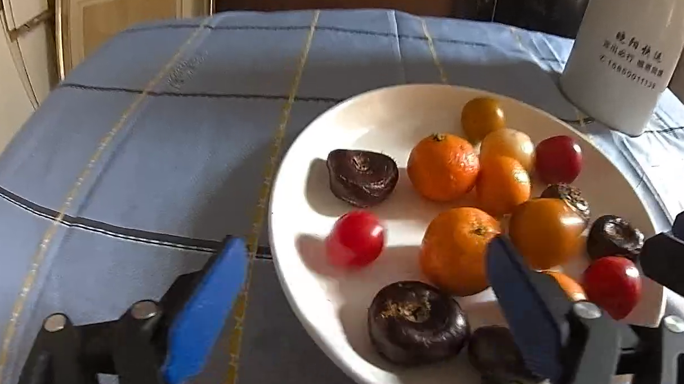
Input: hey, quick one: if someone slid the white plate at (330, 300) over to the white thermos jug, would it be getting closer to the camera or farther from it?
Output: farther
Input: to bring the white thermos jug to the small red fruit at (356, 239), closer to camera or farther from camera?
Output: closer
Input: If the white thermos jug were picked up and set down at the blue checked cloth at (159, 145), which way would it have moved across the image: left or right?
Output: left
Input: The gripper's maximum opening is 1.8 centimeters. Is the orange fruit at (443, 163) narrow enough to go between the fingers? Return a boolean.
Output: false
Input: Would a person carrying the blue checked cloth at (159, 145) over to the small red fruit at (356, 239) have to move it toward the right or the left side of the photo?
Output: right
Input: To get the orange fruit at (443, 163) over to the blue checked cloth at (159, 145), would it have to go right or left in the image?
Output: left
